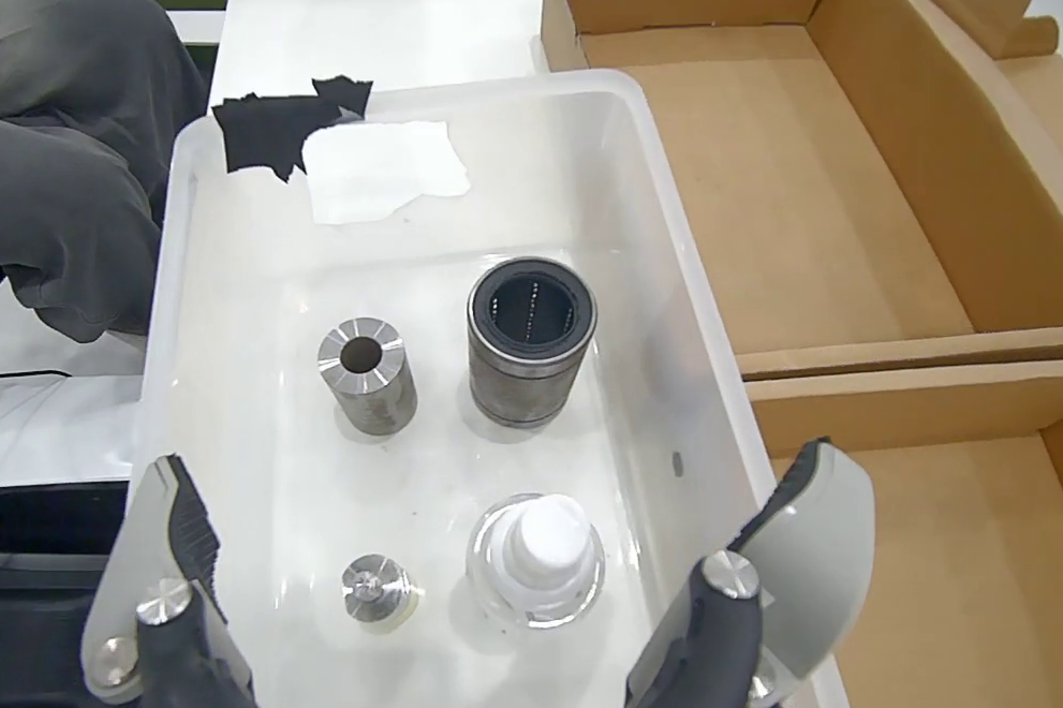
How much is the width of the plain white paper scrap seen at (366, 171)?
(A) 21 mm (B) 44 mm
B
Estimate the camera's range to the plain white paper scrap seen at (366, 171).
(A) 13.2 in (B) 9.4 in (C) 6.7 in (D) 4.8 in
B
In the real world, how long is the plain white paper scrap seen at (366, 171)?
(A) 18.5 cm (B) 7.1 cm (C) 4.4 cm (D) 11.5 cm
B
